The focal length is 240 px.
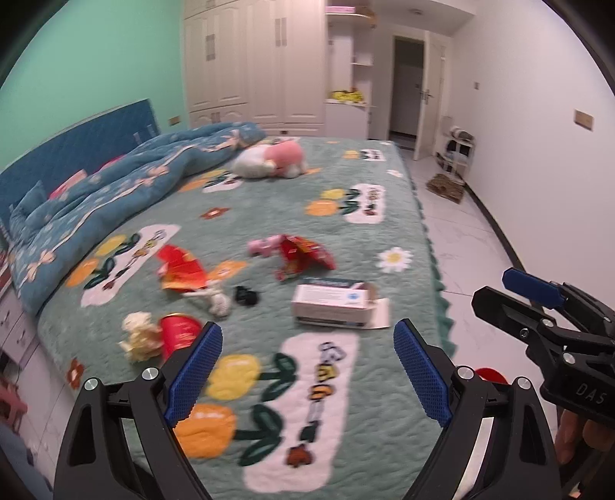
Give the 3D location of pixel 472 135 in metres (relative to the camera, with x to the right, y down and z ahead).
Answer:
(1.864, -1.442, 1.866)

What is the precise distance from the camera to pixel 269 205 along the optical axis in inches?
25.69

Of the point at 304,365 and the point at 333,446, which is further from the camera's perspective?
the point at 304,365

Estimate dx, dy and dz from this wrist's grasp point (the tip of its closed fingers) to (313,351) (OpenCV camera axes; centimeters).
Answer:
(1.0, 8.6, 18.3)

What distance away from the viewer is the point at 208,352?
96mm

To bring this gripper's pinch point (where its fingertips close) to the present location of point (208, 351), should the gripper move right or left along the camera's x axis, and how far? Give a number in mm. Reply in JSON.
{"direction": "left", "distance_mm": 44}

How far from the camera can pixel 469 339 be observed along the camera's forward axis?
0.854 metres

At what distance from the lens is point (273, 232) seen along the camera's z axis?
540mm

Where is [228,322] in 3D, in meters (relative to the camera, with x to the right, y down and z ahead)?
(-0.126, 0.093, 0.360)

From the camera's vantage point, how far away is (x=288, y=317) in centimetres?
36.4

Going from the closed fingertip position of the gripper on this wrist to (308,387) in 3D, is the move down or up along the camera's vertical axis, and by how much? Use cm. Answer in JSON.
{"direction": "down", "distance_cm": 12.2}

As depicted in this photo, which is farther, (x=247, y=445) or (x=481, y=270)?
(x=481, y=270)

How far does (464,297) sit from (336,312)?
3.510 ft

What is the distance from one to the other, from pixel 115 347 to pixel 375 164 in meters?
1.055

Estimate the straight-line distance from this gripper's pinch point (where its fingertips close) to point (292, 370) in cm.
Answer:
19.4

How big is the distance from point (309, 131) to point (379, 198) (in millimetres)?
1832

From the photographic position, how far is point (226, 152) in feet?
3.472

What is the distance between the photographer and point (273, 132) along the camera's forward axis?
2178mm

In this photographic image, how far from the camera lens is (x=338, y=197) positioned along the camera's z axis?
667mm

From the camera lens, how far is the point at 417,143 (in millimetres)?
2732

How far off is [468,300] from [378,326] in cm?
102.3

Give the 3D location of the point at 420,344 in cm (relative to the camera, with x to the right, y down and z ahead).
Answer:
(4.8, 3.4, 8.8)

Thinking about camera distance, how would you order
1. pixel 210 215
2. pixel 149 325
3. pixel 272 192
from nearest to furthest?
pixel 149 325
pixel 210 215
pixel 272 192

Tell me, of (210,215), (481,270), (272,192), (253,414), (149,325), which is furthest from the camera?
(481,270)

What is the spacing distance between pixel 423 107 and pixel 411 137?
1.749 meters

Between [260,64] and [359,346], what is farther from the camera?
[260,64]

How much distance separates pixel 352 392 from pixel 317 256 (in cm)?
23.1
